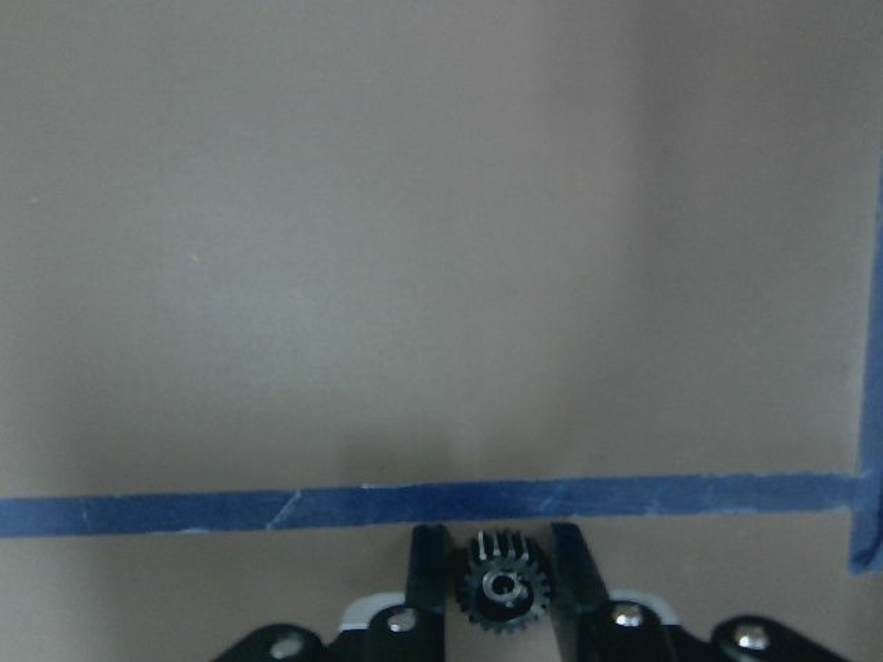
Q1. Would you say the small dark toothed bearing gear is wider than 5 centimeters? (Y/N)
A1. N.

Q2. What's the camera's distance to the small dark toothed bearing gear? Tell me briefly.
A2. 14.8 centimeters, roughly.

